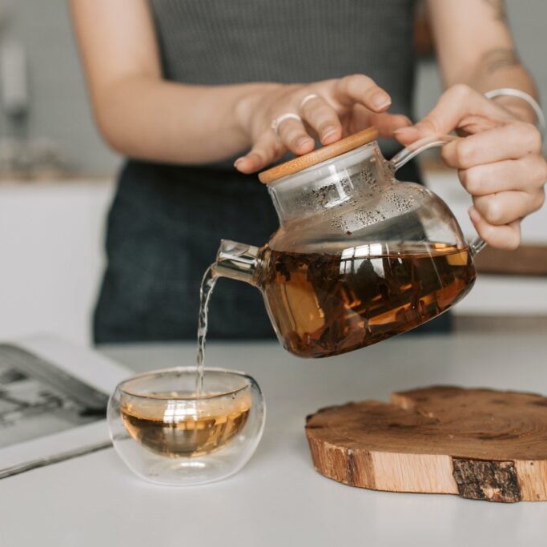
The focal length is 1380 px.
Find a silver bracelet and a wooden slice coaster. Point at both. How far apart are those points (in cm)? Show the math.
Silver bracelet: at (524, 98), depth ≈ 104.2 cm
Wooden slice coaster: at (469, 445), depth ≈ 80.1 cm
Offset in the image plane ≈ 24.0 cm
Depth offset = 104.2 - 80.1 = 24.1 cm
Straight-line distance = √(offset in the image plane² + depth offset²) = √(24.0² + 24.1²) = 34.0 cm
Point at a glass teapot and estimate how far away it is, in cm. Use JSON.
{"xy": [353, 248], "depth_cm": 77.9}
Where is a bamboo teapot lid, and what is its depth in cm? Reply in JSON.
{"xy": [319, 155], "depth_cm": 77.2}
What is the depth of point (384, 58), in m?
1.325
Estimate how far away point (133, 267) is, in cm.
134.3
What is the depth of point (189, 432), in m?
0.807
